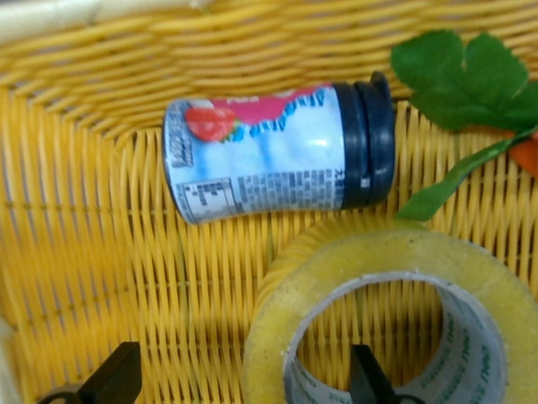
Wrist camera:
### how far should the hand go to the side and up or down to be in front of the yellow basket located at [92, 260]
left: 71 mm / up: 43 mm

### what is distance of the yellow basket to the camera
162 mm

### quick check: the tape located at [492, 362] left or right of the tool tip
right

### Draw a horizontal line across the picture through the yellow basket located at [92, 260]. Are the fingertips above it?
no

